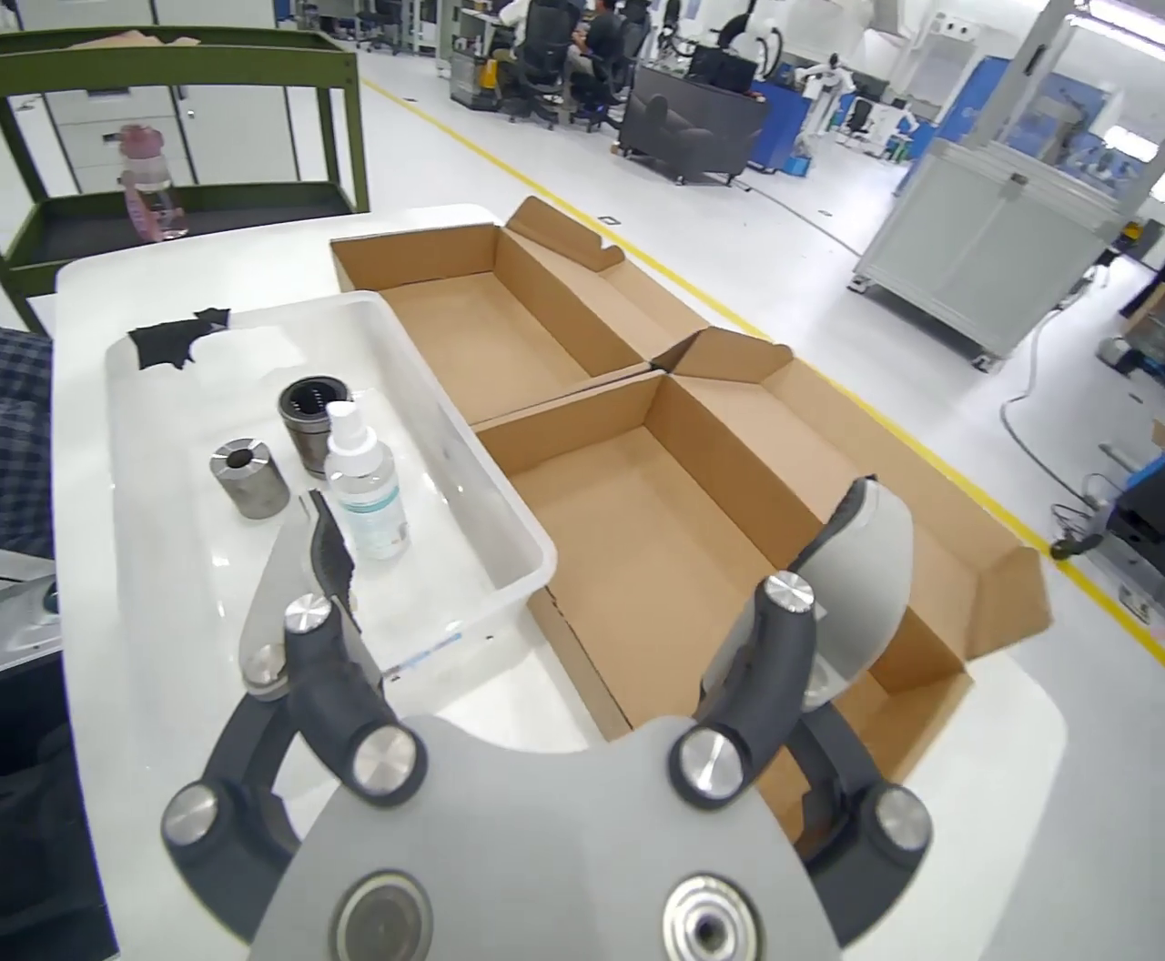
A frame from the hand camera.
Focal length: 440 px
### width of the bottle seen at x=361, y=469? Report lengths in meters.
0.038 meters

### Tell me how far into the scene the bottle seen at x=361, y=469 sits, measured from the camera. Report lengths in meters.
0.251 meters

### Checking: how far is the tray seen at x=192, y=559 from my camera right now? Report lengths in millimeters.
298 millimeters

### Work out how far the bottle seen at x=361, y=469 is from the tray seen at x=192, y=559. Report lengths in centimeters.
16.5 centimeters

